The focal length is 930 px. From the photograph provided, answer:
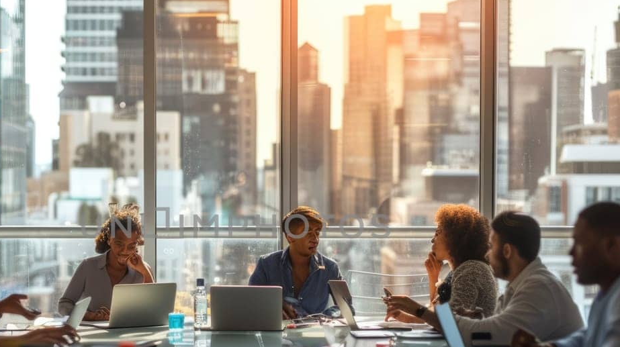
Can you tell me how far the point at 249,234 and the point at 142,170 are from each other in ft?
2.41

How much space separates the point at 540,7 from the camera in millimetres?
5560

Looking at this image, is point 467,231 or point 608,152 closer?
point 467,231

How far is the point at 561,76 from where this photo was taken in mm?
5561

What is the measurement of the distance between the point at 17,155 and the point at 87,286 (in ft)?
3.83

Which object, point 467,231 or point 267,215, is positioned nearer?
point 467,231

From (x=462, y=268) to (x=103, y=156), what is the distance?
2.30 meters

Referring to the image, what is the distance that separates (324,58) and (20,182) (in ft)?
6.30

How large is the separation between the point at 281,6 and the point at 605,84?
1933 mm

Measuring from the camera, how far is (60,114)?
5.38 m

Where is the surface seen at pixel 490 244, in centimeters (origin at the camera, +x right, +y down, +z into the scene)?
(81, 32, 424)

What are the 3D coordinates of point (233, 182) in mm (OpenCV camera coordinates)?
(-449, 55, 5412)

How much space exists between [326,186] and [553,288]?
212cm

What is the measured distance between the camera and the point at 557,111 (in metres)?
5.55

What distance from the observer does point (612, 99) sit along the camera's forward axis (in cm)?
555

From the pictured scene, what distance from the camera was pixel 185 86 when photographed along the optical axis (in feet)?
17.8

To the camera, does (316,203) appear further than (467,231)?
Yes

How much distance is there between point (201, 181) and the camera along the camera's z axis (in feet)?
17.7

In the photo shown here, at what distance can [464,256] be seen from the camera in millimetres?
4277

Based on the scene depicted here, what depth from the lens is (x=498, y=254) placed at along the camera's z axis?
3.66 m

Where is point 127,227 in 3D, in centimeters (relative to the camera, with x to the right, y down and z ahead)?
(-92, 27, 463)
